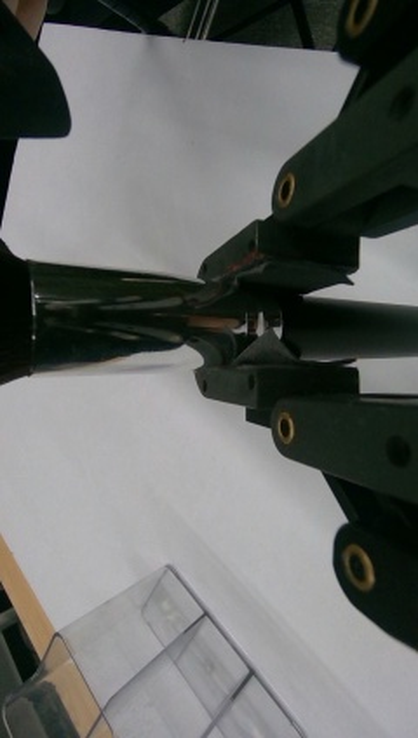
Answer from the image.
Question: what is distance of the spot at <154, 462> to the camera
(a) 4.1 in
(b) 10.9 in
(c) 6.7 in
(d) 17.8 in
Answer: (b)

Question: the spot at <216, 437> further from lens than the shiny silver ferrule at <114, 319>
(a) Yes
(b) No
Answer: (a)

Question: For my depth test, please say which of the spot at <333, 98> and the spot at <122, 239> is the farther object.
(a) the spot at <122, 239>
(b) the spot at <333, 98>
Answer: (a)

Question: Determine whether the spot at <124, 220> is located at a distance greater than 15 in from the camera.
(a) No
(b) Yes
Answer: (a)

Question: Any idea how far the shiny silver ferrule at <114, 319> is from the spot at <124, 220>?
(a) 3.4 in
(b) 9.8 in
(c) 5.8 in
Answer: (b)

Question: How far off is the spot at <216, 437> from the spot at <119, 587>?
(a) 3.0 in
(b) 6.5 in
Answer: (b)

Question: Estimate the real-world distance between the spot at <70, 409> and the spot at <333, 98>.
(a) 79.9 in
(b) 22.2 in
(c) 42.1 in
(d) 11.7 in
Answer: (d)

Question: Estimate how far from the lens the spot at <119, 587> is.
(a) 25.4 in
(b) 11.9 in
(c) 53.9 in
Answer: (b)

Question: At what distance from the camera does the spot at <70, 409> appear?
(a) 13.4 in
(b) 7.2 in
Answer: (a)

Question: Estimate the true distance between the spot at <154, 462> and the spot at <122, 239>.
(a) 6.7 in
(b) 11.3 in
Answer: (a)

